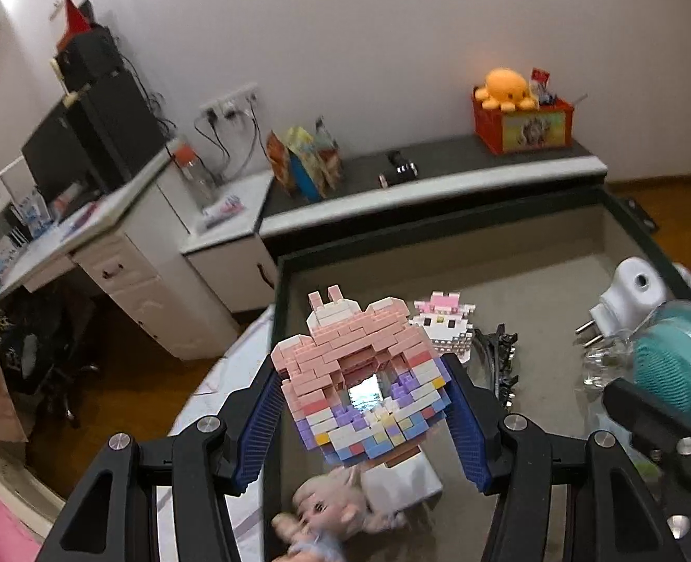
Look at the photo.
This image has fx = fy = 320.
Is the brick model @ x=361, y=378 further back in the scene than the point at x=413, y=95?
Nope

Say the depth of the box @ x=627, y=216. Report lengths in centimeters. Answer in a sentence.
The estimated depth of the box @ x=627, y=216 from the camera is 17.4 centimeters.

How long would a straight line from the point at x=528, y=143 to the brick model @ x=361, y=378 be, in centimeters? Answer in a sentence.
As the crow flies, the point at x=528, y=143 to the brick model @ x=361, y=378 is 110.2 centimeters.

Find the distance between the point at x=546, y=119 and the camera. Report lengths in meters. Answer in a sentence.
The point at x=546, y=119 has a depth from the camera of 0.810 meters.

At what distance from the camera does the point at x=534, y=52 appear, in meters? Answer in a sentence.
The distance from the camera to the point at x=534, y=52 is 0.805 meters.

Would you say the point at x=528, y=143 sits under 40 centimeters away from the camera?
Nope

